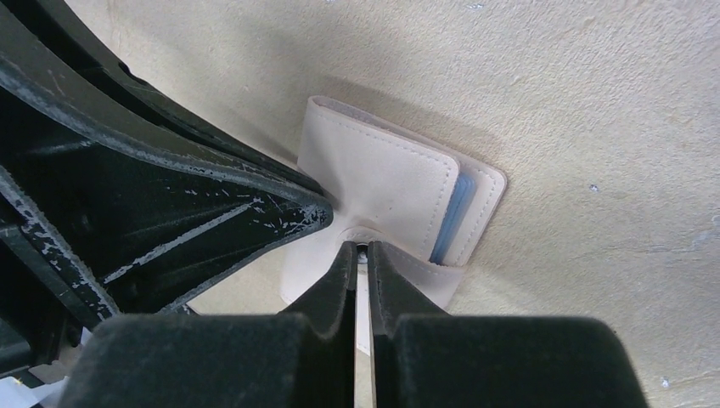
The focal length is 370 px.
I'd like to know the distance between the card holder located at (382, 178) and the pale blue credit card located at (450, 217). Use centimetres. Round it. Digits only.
3
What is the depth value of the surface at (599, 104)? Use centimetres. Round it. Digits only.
11
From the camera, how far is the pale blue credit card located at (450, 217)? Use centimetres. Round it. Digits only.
14
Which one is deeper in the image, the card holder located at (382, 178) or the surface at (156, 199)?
card holder located at (382, 178)
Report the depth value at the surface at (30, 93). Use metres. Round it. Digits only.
0.07
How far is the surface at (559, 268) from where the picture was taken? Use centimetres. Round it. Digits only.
14
